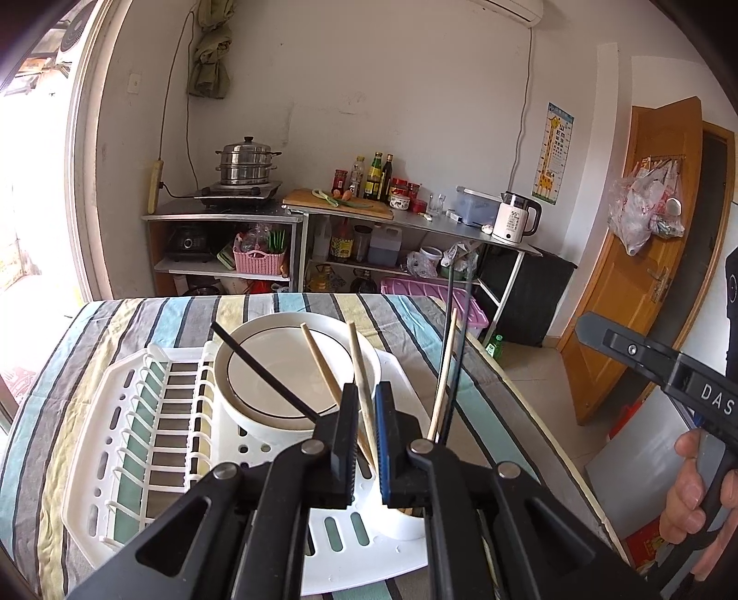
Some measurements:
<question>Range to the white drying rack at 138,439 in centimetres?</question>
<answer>About 19.8 cm.</answer>
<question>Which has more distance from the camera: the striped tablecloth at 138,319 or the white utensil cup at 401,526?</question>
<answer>That would be the striped tablecloth.</answer>
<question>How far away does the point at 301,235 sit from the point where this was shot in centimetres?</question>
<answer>Somewhere near 108.9 cm.</answer>
